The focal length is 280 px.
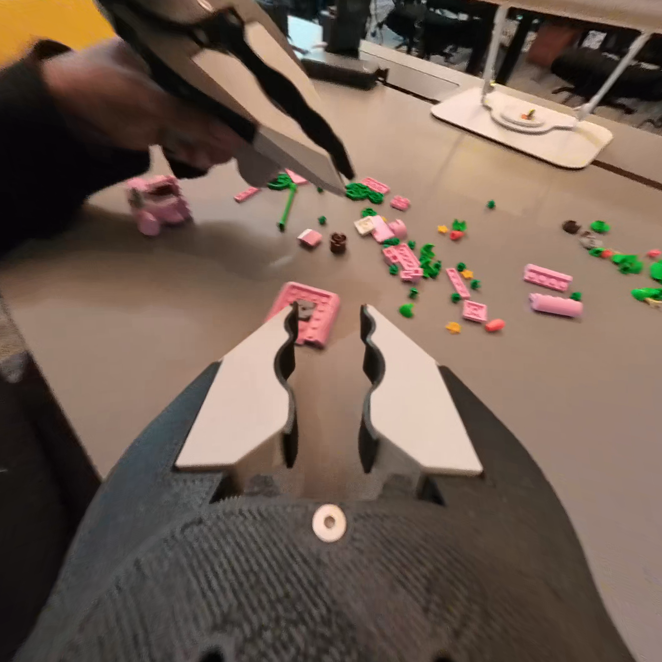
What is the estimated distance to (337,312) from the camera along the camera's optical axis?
21.4 cm

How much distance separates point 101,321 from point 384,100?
0.498 metres

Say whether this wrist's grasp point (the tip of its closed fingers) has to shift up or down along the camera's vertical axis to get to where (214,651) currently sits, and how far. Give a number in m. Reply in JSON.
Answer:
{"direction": "down", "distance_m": 0.057}

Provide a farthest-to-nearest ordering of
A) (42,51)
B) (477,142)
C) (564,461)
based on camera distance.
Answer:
(477,142), (42,51), (564,461)

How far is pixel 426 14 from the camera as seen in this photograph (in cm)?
142.2

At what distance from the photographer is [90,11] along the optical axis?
0.318 meters

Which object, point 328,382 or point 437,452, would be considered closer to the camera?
point 437,452

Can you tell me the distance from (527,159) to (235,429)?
0.472 metres

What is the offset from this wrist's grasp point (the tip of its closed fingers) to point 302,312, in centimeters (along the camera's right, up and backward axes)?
(-2.1, -0.1, -5.1)

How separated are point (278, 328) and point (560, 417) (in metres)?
0.188

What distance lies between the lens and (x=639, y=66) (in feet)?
4.494

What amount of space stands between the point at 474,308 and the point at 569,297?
9.1 cm

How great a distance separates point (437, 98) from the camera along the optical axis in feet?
1.499

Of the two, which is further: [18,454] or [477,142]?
[477,142]

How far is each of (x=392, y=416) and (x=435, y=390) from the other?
18 millimetres

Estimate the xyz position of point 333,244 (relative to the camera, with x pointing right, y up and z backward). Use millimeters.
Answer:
(3, 75, -242)

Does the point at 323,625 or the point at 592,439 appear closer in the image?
the point at 323,625

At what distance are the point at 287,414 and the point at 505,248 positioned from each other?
0.277 metres

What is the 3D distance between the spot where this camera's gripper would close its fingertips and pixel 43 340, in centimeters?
20.1

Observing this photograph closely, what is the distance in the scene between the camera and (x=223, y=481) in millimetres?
60

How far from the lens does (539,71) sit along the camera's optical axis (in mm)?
2809

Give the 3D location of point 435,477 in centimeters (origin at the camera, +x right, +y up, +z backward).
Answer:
(2.3, -3.3, -6.2)

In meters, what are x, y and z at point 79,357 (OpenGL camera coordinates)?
(-0.167, -0.017, -0.185)

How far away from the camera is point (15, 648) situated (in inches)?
3.96

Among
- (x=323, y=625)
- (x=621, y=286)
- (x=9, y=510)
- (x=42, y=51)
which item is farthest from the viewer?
(x=621, y=286)

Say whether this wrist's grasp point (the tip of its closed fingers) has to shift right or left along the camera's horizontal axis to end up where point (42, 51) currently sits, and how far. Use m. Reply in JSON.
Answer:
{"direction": "left", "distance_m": 0.192}

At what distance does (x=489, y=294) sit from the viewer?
0.756ft
